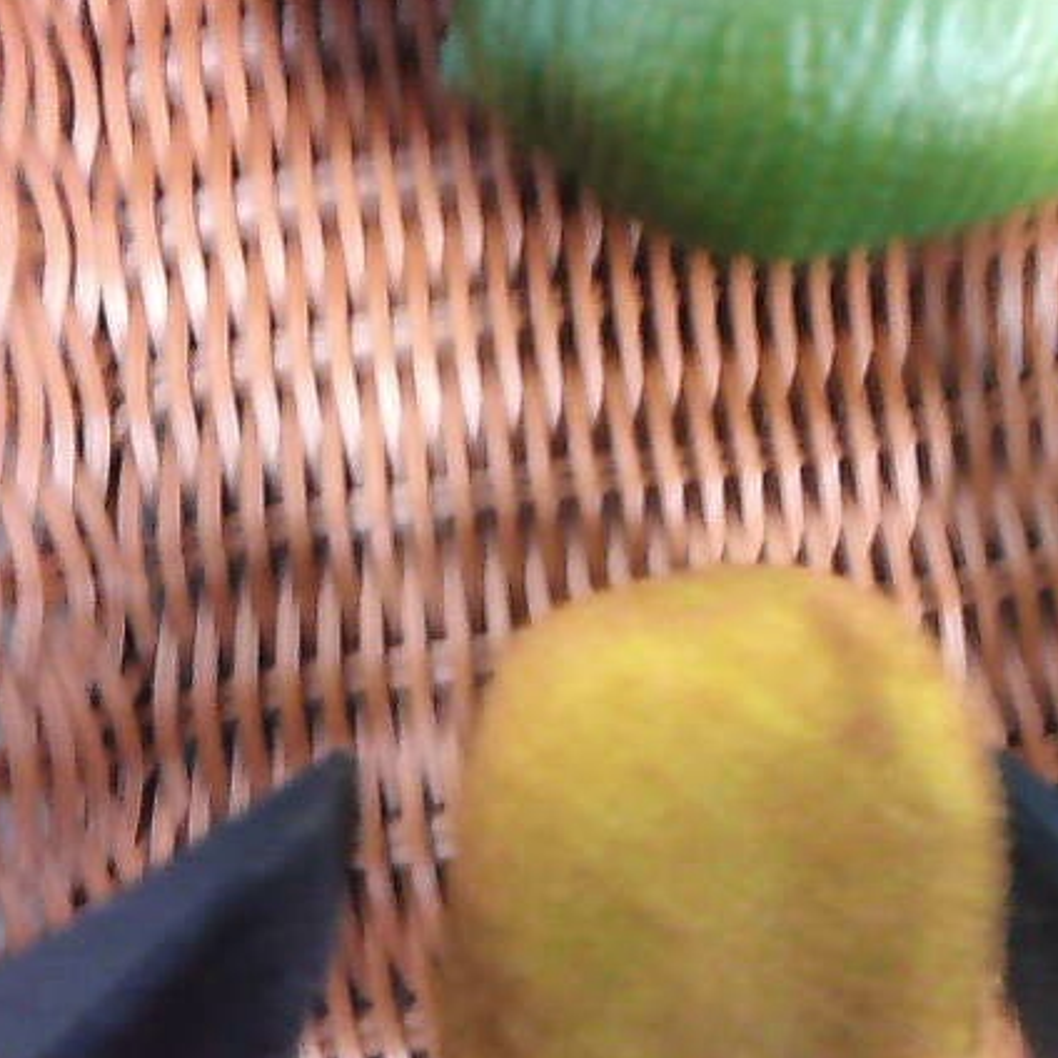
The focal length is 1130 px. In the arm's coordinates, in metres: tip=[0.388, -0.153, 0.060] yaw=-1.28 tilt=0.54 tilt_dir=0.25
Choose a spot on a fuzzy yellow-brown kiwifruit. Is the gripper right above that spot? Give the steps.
Fuzzy yellow-brown kiwifruit: at (722, 829)
Going straight down, the gripper lands at: (672, 777)
Offset right in the image ≈ 0.003 m
Offset up in the image ≈ -0.003 m
Image right, in the arm's axes = (cos(yaw), sin(yaw)) = (cos(-1.28), sin(-1.28)) = (0.287, -0.958)
Image up, in the arm's axes = (-sin(yaw), cos(yaw)) = (0.958, 0.287)
Move = offset right · image right + offset up · image up = 0.003 · (0.287, -0.958) + (-0.003) · (0.958, 0.287) = (-0.002, -0.004) m
Target = tip + move = (0.388, -0.153) + (-0.002, -0.004) = (0.386, -0.157) m
Distance to move = √((-0.002)² + (-0.004)²) = 0.004 m
Lined up (within 0.02 m)? 0.004 < 0.02, so yes
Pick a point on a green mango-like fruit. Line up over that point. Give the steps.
Green mango-like fruit: at (844, 58)
Going straight down, the gripper lands at: (672, 777)
Offset right in the image ≈ 0.016 m
Offset up in the image ≈ 0.067 m
Image right, in the arm's axes = (cos(yaw), sin(yaw)) = (cos(-1.28), sin(-1.28)) = (0.287, -0.958)
Image up, in the arm's axes = (-sin(yaw), cos(yaw)) = (0.958, 0.287)
Move = offset right · image right + offset up · image up = 0.016 · (0.287, -0.958) + 0.067 · (0.958, 0.287) = (0.069, 0.004) m
Target = tip + move = (0.388, -0.153) + (0.069, 0.004) = (0.457, -0.149) m
Distance to move = √(0.069² + 0.004²) = 0.069 m
Lined up before the move (within 0.02 m)? 0.069 ≥ 0.02, so no
